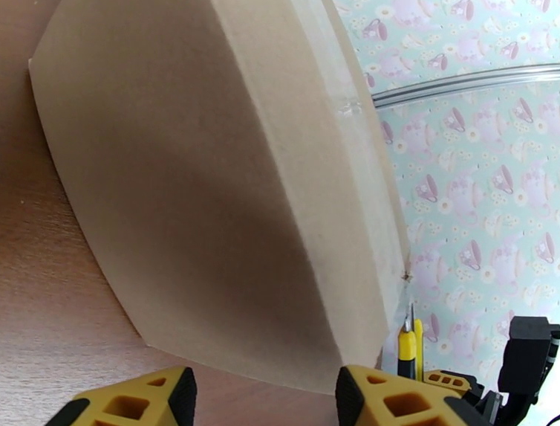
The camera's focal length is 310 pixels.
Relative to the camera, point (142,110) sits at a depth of 9.9 cm.
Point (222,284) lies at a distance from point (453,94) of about 78.6 cm.
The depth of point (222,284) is 12.0 cm.
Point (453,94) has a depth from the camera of 65.9 cm.
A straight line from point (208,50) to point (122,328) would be 20.0 cm long.
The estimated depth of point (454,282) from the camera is 61.0 cm.
